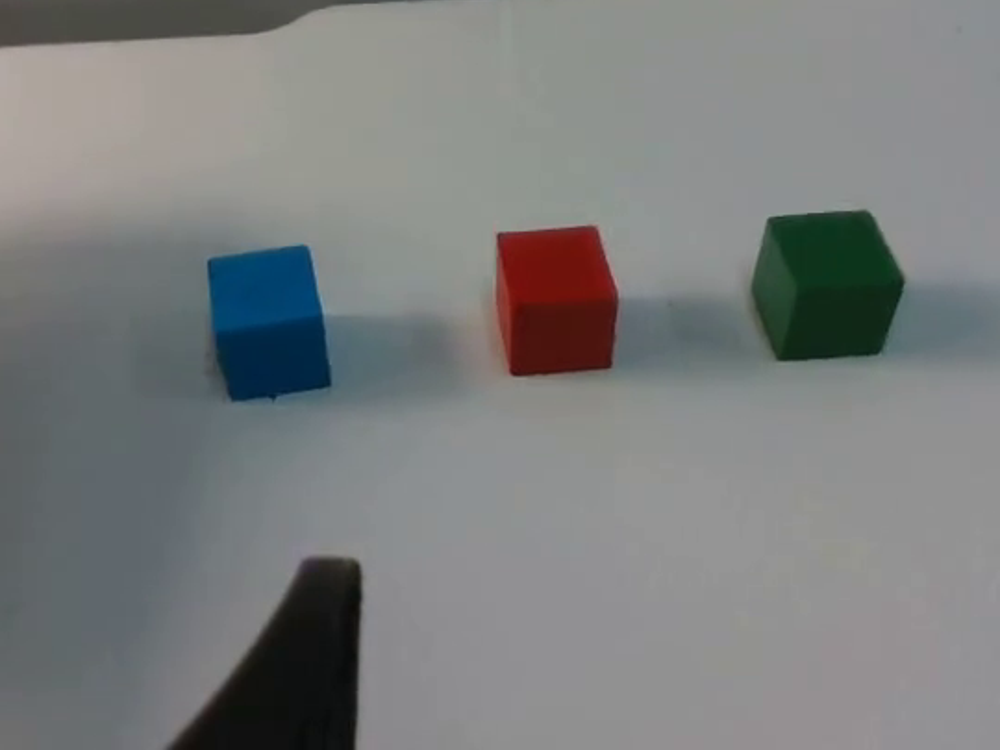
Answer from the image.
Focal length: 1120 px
If a vertical line is drawn on the image halfway between the blue cube seen at <267, 323> and the green cube seen at <825, 286>, is the green cube seen at <825, 286> to its left or right?
right
Measuring how far the red cube seen at <558, 300> is from the green cube seen at <825, 286>, with the tape's end hooked on the red cube seen at <558, 300>, which way does the tape run across the photo: left or right?
right
Shifting the red cube seen at <558, 300> which way, left or right in the camera view, would widen the horizontal gap between it and the blue cube seen at <267, 323>?
right
